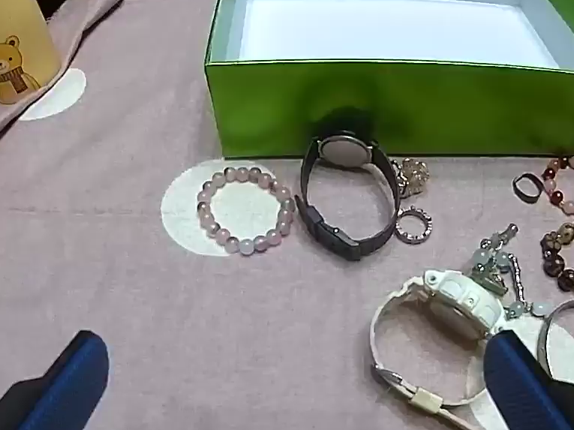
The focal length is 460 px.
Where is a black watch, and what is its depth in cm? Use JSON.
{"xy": [341, 151], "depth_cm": 26.2}
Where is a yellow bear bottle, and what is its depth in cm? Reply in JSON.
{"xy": [0, 19], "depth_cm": 27.8}
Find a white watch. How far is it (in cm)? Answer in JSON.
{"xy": [471, 310], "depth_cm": 18.2}
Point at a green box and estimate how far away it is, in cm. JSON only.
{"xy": [442, 43], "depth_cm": 35.4}
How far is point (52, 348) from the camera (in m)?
0.211
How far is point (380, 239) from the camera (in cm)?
23.7
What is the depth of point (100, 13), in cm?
38.4
